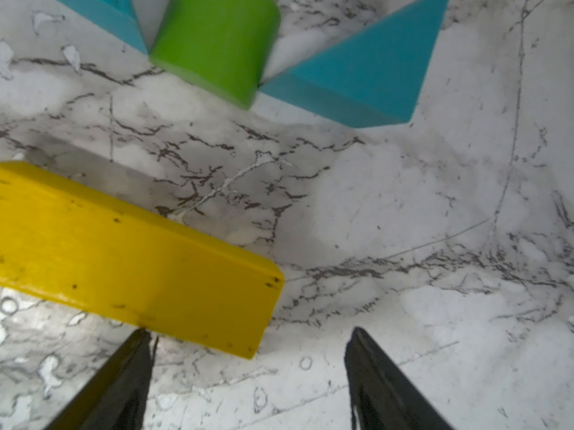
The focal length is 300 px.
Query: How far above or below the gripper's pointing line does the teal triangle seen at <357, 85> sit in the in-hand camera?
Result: up 0.072 meters
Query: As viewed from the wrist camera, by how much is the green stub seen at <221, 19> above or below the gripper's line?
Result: up 0.087 meters
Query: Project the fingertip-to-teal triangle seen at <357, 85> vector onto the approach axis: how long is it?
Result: 0.023 meters
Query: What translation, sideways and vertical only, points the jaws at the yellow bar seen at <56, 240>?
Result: left 0.054 meters / up 0.037 meters
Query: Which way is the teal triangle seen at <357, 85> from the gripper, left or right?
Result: right
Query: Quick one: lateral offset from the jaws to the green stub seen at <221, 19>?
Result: left 0.010 meters
